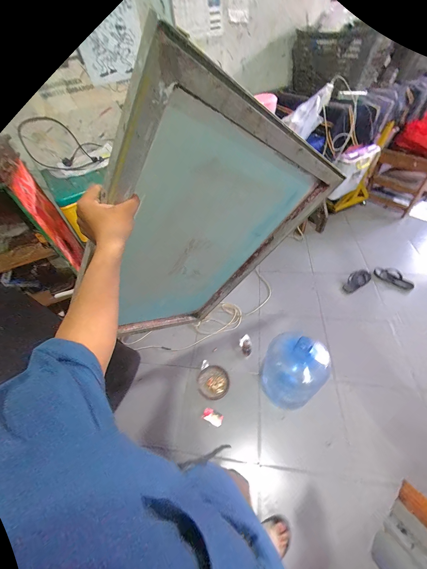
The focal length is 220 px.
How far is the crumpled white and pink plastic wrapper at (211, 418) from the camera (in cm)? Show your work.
Edge pixels: (203, 411), (222, 423)
Physical size ≈ 11.2 cm
Apparent size = √((222 − 203)² + (423 − 411)²) = 22 px
Distance = focal length × physical size ÷ apparent size = 220 × 11.2 ÷ 22 = 112.0 cm
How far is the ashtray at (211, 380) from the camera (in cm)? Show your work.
Edge pixels: (213, 364), (213, 400)
Physical size ≈ 19.8 cm
Apparent size = 400 − 364 = 36 px
Distance = focal length × physical size ÷ apparent size = 220 × 19.8 ÷ 36 = 121.0 cm
